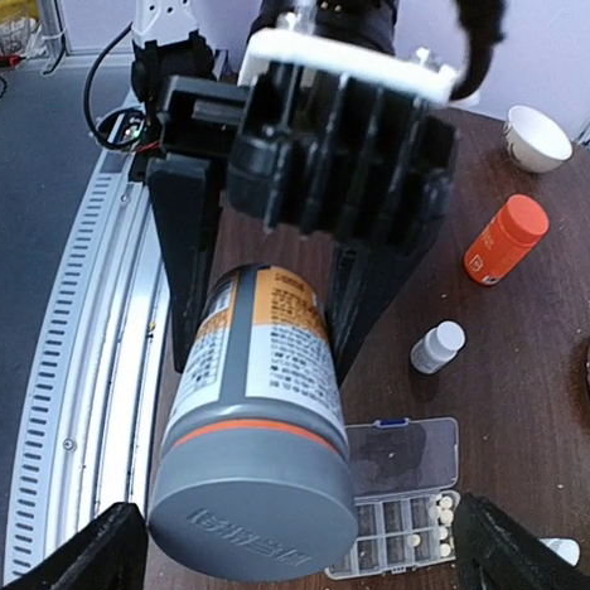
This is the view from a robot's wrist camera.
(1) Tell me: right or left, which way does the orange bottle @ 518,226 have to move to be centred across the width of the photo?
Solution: left
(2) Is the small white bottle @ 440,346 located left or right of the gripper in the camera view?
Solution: right
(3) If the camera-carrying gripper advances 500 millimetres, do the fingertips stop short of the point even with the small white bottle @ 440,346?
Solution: nope
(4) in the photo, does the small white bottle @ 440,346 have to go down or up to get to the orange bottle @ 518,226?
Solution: up
